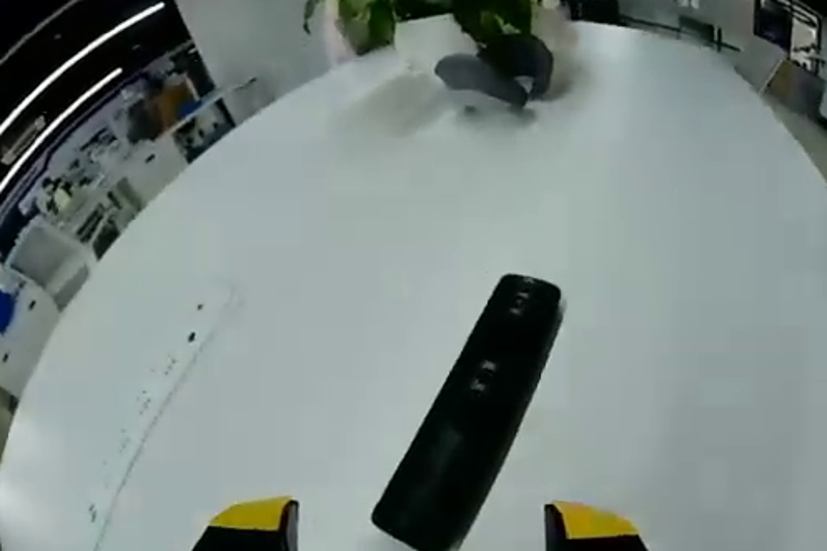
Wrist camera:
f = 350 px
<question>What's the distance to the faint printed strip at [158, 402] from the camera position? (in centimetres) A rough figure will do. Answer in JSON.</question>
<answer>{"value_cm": 23}</answer>
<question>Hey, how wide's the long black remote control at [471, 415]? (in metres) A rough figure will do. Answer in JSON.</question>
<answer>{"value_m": 0.04}</answer>
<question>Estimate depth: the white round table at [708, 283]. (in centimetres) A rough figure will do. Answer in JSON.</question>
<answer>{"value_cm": 18}</answer>
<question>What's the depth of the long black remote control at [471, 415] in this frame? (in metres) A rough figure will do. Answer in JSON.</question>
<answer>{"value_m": 0.16}</answer>
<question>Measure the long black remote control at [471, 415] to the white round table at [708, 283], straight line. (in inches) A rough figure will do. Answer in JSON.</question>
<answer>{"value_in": 7}</answer>
